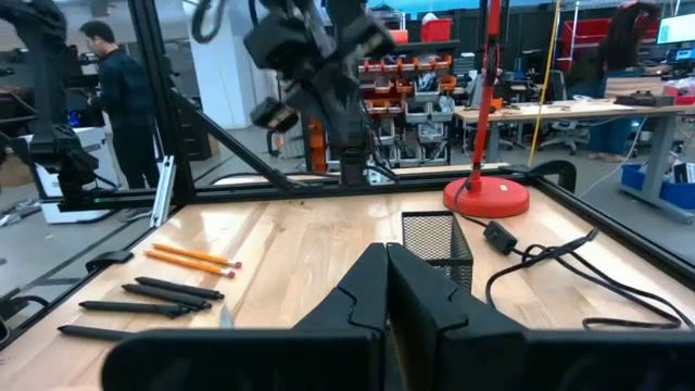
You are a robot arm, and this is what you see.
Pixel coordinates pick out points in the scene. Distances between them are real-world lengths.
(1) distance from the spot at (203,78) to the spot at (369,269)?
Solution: 486.1 cm
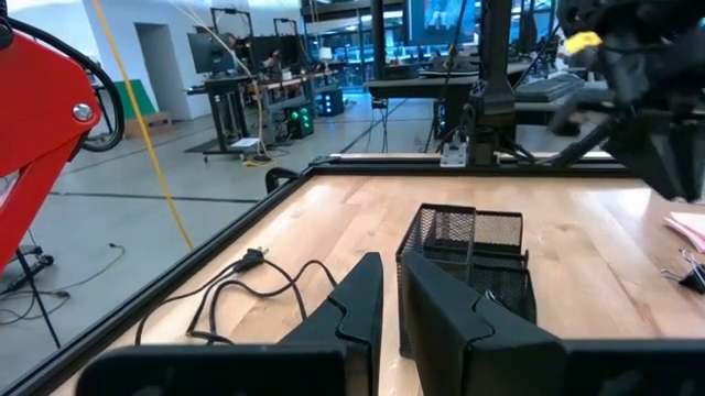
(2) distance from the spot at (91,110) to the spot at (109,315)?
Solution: 31.3 cm
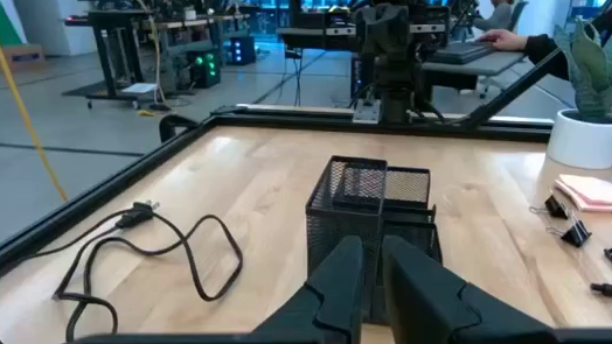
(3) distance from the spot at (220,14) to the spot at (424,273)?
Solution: 482.6 cm
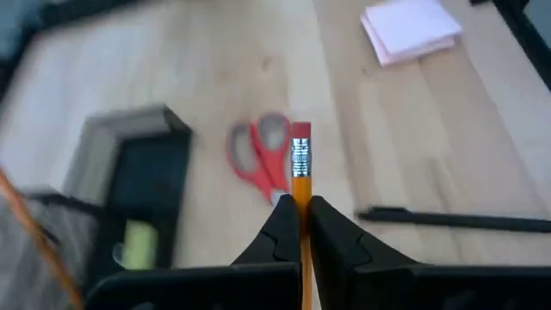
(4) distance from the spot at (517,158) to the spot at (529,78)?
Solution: 8.2 cm
